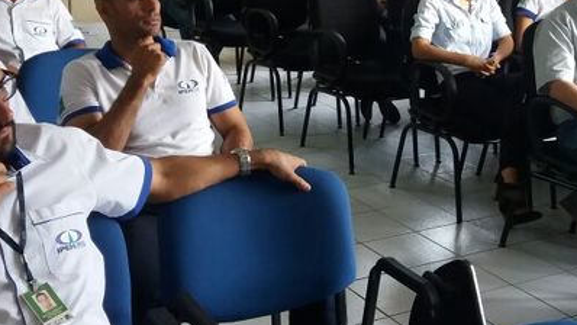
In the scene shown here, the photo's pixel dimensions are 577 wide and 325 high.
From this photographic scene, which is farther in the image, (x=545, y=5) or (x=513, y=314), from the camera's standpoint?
(x=545, y=5)

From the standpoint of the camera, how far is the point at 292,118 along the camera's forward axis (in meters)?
5.56

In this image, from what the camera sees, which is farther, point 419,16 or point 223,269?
point 419,16

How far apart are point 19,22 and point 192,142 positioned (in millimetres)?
1520

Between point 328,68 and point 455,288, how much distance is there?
293cm

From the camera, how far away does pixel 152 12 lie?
2.54m

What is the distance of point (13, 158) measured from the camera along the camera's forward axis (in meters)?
1.60

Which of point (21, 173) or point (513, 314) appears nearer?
point (21, 173)

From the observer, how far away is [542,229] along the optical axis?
3942mm

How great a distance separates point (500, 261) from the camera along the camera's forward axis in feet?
11.8

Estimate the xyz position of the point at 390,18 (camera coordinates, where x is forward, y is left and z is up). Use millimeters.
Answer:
(5026, -589, 831)

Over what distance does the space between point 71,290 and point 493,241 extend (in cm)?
253

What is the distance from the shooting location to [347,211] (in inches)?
78.5

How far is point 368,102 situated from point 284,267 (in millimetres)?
3063

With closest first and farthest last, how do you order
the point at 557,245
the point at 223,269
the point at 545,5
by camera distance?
the point at 223,269 → the point at 557,245 → the point at 545,5

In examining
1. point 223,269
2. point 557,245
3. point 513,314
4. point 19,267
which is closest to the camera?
point 19,267

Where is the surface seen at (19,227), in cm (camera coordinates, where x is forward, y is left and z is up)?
(156, 47, -11)

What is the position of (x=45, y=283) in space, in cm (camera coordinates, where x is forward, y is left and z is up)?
(156, 42, -21)

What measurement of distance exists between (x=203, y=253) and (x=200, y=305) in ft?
0.36

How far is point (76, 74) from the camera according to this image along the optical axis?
2534 mm

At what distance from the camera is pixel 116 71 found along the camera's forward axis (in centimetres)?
255

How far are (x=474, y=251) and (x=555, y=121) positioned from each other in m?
0.63

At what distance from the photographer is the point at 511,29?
190 inches
